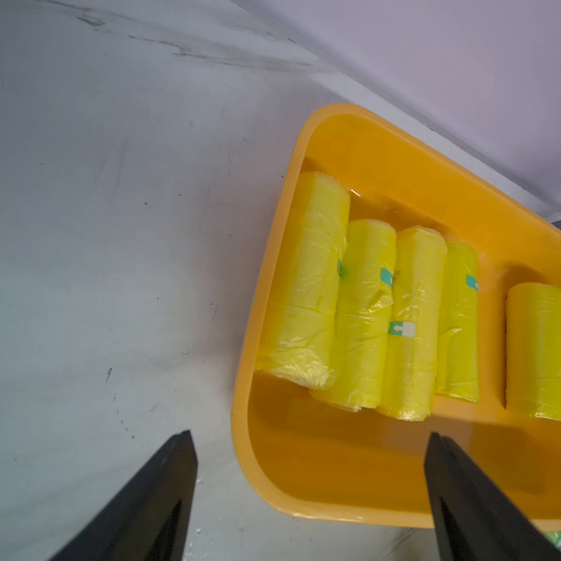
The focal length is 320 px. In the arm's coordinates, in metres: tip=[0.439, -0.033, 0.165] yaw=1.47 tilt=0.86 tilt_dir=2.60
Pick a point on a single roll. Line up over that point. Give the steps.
Single roll: at (534, 348)
Spot straight below the gripper: (234, 411)
Gap right in the image ≈ 0.284 m
Gap up in the image ≈ 0.044 m
Image right, in the arm's axes = (cos(yaw), sin(yaw)) = (cos(1.47), sin(1.47)) = (0.101, 0.995)
Image up, in the arm's axes = (-sin(yaw), cos(yaw)) = (-0.995, 0.101)
Move = gap right × image right + gap up × image up = 0.284 × (0.101, 0.995) + 0.044 × (-0.995, 0.101) = (-0.015, 0.287) m
New position = tip + move = (0.439, -0.033) + (-0.015, 0.287) = (0.424, 0.254) m
Length of the move = √((-0.015)² + 0.287²) = 0.287 m
Lined up to begin with (within 0.02 m)? 0.287 ≥ 0.02, so no
